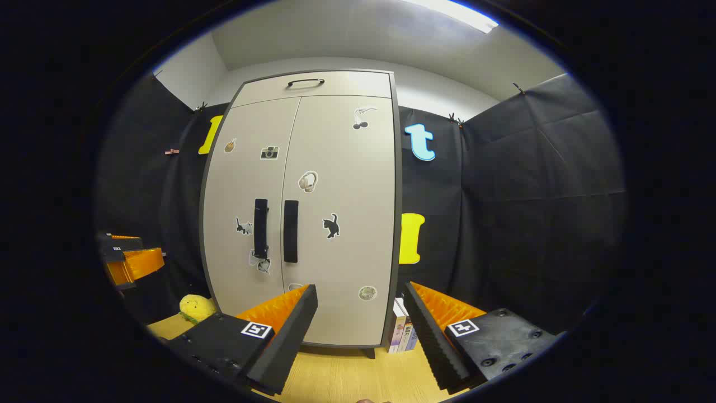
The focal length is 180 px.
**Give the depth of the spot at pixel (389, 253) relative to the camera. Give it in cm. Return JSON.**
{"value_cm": 37.9}

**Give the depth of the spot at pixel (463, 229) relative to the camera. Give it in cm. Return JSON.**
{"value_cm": 88.5}

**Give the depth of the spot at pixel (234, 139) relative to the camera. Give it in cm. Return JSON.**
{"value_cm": 38.3}

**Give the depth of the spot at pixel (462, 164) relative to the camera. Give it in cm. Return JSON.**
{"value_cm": 95.4}

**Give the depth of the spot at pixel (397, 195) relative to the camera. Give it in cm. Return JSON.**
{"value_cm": 38.3}

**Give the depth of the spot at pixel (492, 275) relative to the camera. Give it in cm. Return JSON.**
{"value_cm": 61.8}

